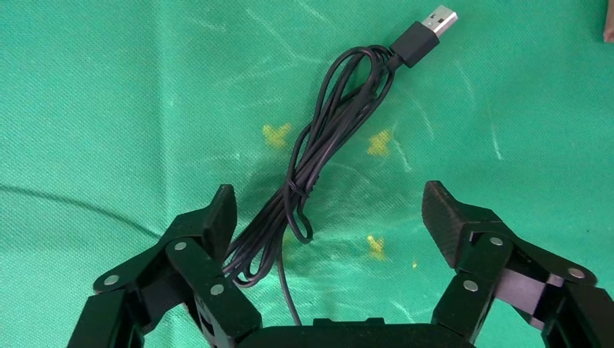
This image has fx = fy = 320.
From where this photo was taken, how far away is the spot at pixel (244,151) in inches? Around 6.4 inches.
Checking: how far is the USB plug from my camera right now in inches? The USB plug sits about 6.1 inches away.
